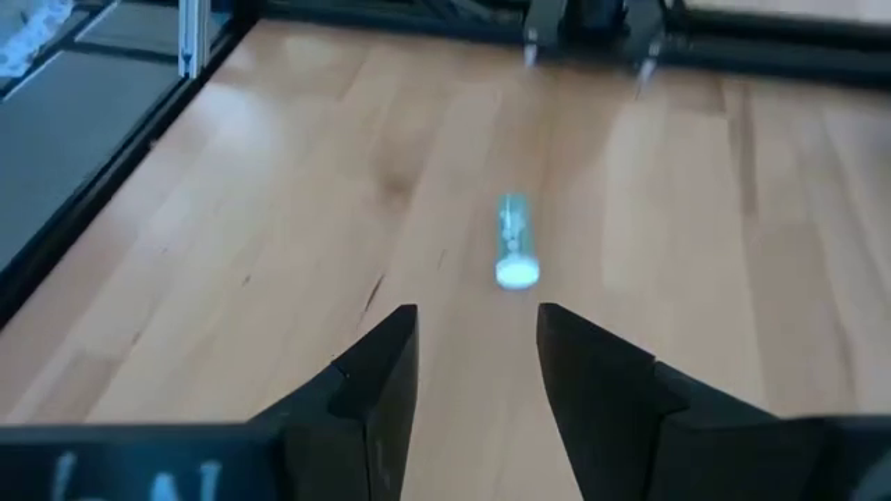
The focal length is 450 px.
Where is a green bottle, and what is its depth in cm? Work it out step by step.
Position in the image: (514, 244)
Edge pixels: (497, 241), (532, 241)
Size in pixels = 532 - 497 = 35 px
True size ~ 2.3 cm
Depth = focal length * true size / size in pixels = 450 * 2.3 / 35 = 29.6 cm
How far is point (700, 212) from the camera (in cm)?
32.2
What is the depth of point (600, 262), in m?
0.30
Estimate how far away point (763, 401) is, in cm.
24.9
